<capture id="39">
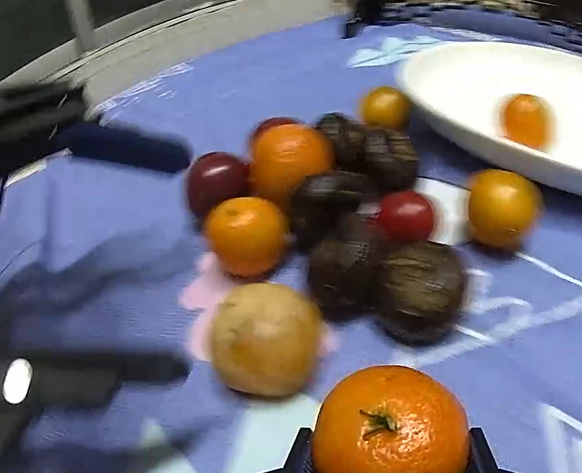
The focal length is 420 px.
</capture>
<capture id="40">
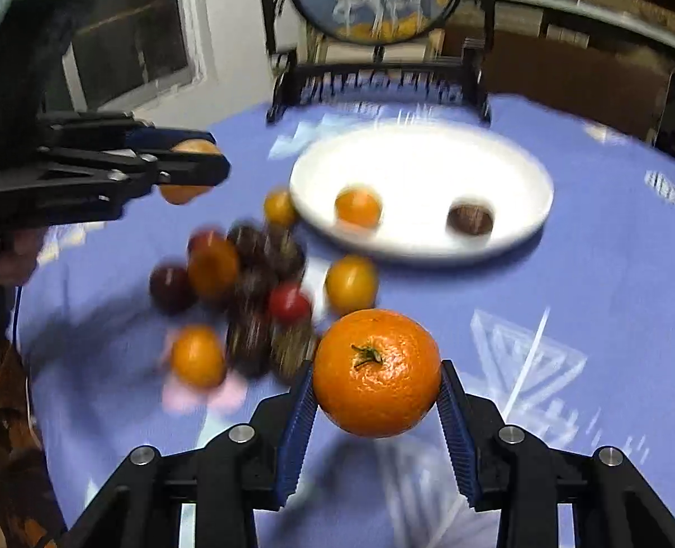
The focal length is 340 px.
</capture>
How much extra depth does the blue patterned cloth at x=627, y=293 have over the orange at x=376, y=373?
Around 10.9 cm.

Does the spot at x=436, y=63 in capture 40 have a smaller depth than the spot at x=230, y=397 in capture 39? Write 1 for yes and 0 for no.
0

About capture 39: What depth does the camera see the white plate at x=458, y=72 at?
Around 33.3 cm.

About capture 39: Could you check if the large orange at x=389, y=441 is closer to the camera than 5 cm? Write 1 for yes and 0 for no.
0

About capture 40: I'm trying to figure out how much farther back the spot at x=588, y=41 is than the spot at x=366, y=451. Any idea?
Around 56.7 cm.

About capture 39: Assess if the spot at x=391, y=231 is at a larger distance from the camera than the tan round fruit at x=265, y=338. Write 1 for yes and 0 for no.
1

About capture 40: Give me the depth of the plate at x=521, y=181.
Around 31.6 cm.

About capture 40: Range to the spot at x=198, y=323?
Around 24.8 cm.

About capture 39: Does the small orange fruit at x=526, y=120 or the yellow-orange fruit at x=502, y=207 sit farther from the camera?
The small orange fruit.

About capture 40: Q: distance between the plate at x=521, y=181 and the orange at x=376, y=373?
Around 31.0 cm.

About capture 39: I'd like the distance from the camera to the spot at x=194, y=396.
Around 15.3 cm.

